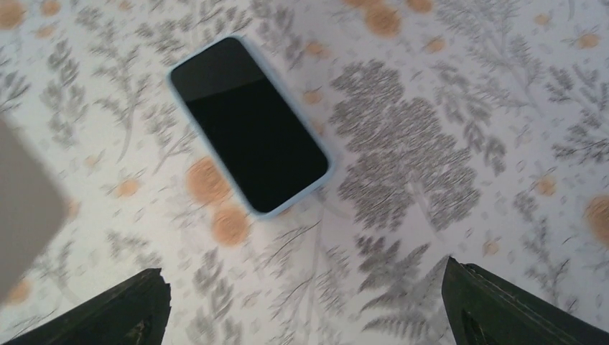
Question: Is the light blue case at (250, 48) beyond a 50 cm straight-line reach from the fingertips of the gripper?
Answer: Nope

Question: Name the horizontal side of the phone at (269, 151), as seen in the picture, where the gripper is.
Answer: Right

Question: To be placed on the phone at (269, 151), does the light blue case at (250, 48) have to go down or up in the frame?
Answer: Down

